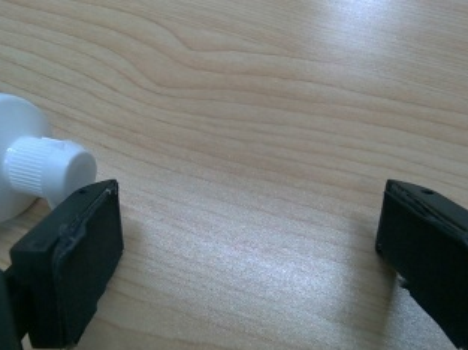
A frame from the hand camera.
Q1. What would you say the width of the white cap located at (50, 165) is (centimeters)?
A1. The white cap located at (50, 165) is approximately 2.2 cm in width.

Q2. Please report the distance between the lens and the white cap located at (50, 165). I need it in centimeters.
A2. From where the picture was taken, the white cap located at (50, 165) is about 8.4 cm away.

